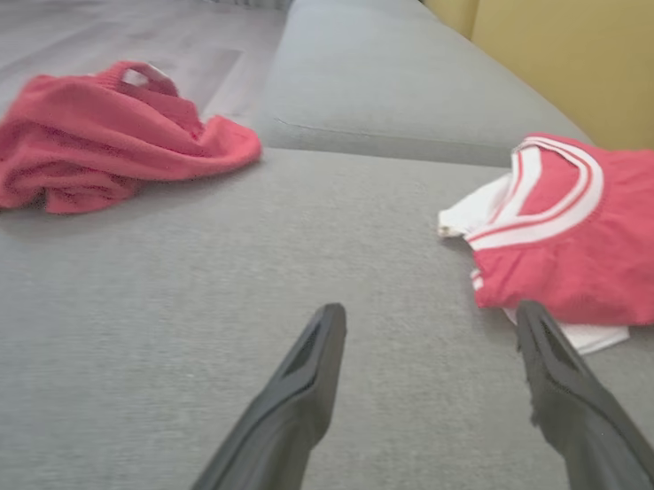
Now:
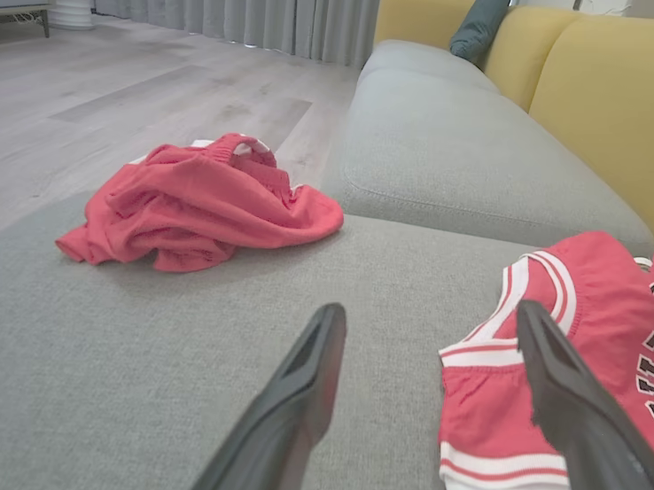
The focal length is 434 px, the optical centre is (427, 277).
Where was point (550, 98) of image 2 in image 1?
[491, 22]
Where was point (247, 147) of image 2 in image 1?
[142, 76]
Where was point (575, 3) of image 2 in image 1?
out of view
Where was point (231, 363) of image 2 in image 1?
[135, 296]
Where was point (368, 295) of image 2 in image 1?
[289, 218]
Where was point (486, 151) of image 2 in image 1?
[423, 77]
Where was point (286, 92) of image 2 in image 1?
[213, 42]
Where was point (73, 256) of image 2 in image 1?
out of view
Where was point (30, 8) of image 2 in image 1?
out of view
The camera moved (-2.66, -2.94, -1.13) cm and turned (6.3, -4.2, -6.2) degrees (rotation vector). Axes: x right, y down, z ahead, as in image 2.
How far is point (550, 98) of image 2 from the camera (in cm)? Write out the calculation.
Match in image 1: (491, 22)
Lens distortion: small
Corrected for the turn = (491, 22) rotated by (-6.3, 4.2, 6.2) degrees = (543, 89)
Shift in y = 89 − 98 = -9 px, too small to triangulate
Depth ≈ 138.8 cm
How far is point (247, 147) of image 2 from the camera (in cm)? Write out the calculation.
Match in image 1: (142, 76)
Lens distortion: too large to triangulate
Depth ≈ 36.6 cm
